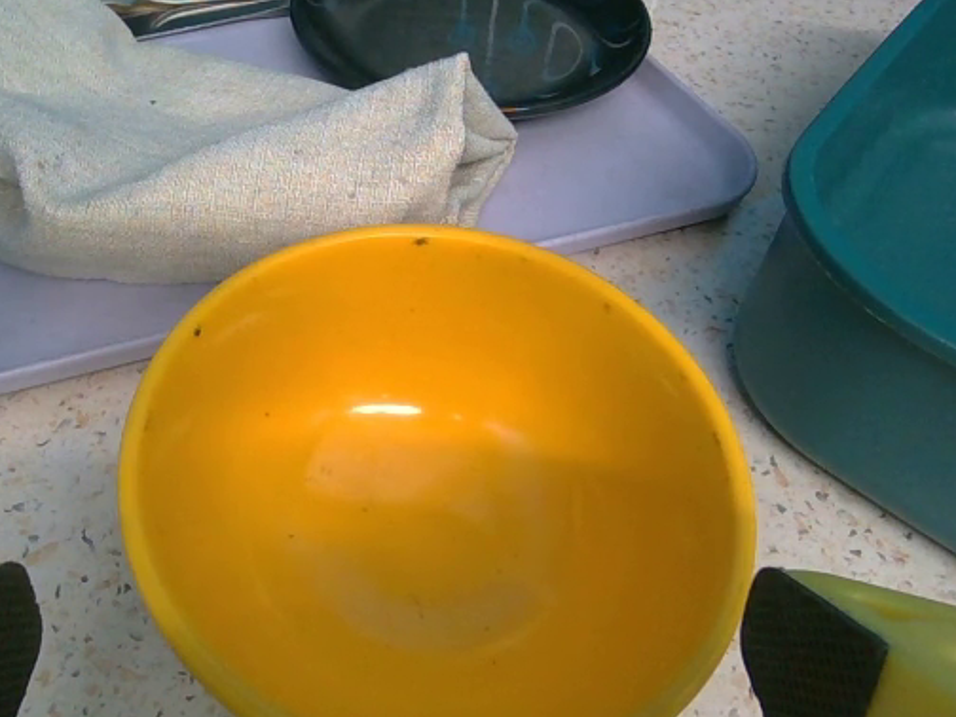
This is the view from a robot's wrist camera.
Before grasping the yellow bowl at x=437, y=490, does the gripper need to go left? Nope.
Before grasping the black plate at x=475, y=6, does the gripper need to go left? Nope.
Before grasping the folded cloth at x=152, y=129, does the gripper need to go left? Yep.
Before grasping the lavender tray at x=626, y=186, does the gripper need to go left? Nope.
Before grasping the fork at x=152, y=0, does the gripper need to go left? Yep.
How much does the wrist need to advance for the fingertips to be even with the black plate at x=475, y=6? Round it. About 0.30 m.
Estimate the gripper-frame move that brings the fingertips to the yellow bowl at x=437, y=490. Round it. 0.01 m to the right / 0.04 m down / 0.07 m forward.
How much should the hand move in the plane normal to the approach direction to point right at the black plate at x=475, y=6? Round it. 0.04 m to the right / 0.05 m up.
